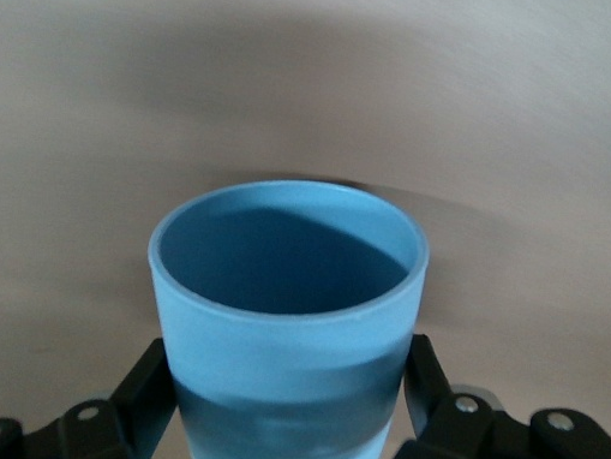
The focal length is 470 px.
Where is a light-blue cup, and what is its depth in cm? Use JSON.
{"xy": [288, 282], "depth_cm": 17.2}
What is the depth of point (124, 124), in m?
0.173
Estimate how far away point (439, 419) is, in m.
0.104
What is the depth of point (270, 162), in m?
0.171
